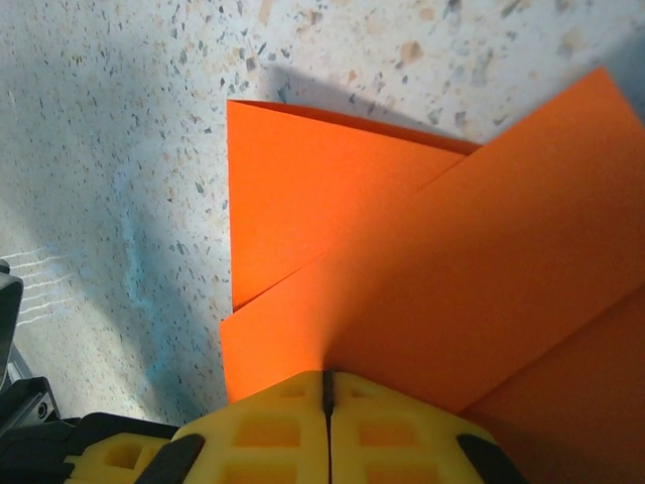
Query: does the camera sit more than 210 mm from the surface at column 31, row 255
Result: yes
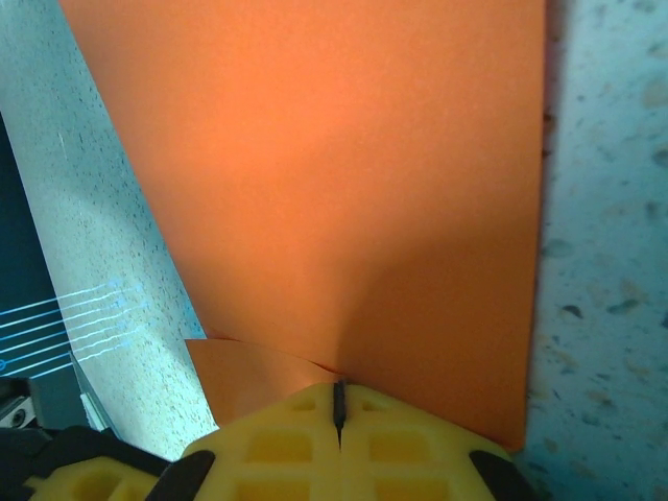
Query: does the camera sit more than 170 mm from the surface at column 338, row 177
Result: no
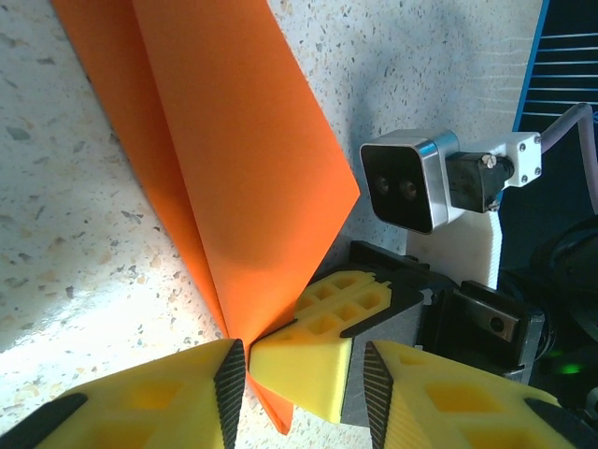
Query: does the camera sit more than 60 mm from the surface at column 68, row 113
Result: yes
